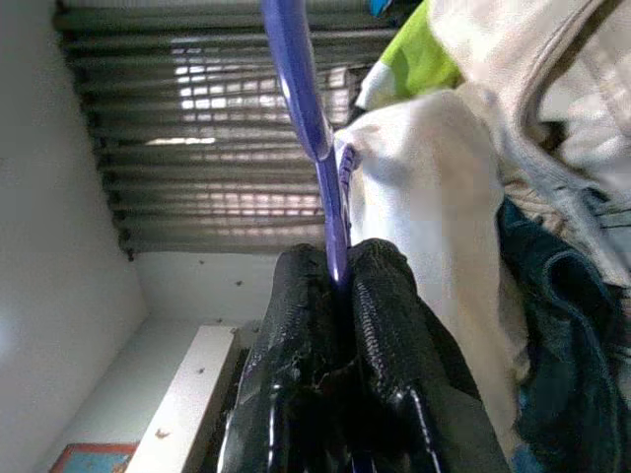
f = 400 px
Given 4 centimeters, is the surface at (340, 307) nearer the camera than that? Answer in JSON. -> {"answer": false}
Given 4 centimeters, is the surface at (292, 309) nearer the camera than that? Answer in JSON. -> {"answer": false}
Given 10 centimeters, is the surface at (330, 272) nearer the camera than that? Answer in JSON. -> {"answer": true}
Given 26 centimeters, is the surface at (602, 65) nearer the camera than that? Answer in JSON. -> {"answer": true}
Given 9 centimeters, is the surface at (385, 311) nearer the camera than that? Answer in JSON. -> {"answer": true}
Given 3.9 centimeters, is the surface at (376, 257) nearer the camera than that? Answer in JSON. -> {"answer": false}
